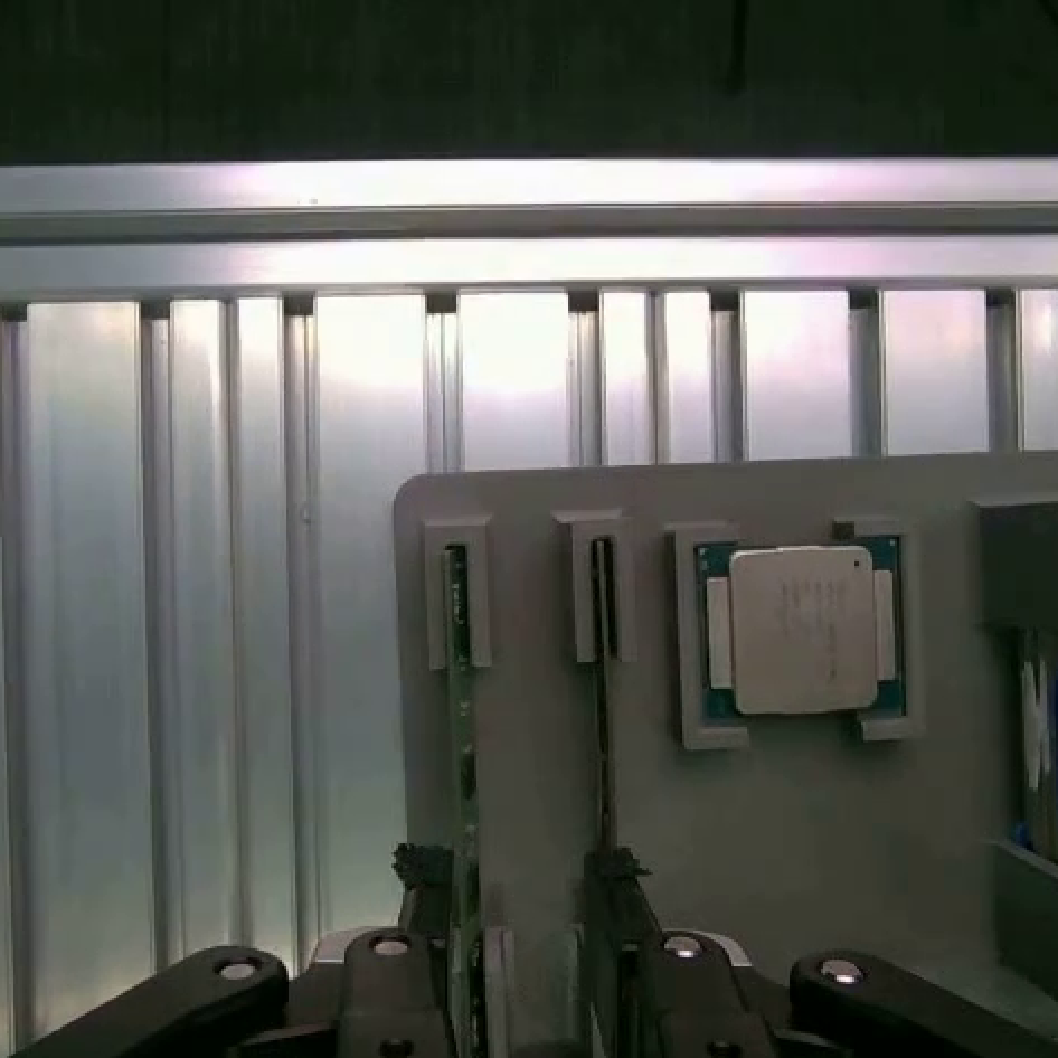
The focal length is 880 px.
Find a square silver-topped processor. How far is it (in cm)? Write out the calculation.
Location: (804, 602)
Endpoints: (801, 549), (807, 712)
Size in pixels = sqrt((807 - 801)^2 + (712 - 549)^2) = 163 px
Real size: about 4.2 cm
Depth = focal length * real size / size in pixels = 880 * 4.2 / 163 = 22.7 cm
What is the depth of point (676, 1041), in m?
0.081
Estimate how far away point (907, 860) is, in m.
0.240
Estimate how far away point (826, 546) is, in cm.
22.9
